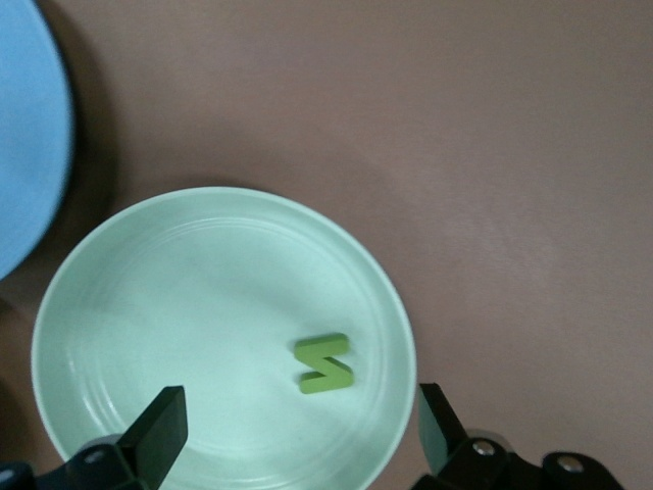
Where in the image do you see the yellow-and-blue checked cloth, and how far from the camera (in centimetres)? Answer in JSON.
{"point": null, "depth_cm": null}
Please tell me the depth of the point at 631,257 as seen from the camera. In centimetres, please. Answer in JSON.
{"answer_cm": 23.1}
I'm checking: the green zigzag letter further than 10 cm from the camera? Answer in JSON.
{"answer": true}
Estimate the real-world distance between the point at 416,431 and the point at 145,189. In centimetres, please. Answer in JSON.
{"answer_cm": 21.5}
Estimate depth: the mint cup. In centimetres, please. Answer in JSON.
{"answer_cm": null}
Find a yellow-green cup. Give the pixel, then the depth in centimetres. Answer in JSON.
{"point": null, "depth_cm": null}
